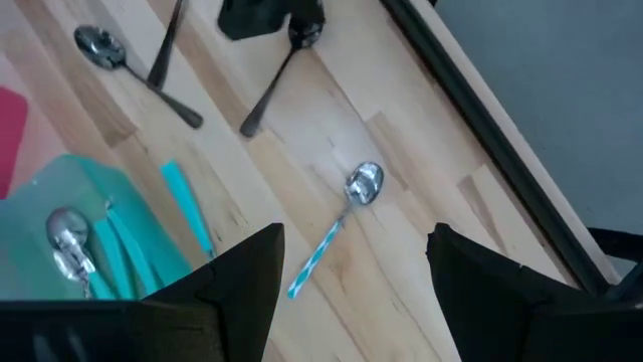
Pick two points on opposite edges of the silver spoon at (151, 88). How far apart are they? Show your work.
True size ≈ 17.6 cm
Edge pixels: (76, 28), (199, 127)
Size in the image = √((199 - 76)² + (127 - 28)²) = 158 px
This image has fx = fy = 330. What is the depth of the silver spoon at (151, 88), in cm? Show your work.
Depth = focal length · true size / size in the image = 330 · 17.6 / 158 = 36.8 cm
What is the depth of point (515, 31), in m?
1.217
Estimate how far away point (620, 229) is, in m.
1.178
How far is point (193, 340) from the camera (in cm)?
4.8
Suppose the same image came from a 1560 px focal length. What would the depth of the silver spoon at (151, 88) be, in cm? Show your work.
Depth = focal length · true size / size in the image = 1560 · 17.6 / 158 = 173.8 cm
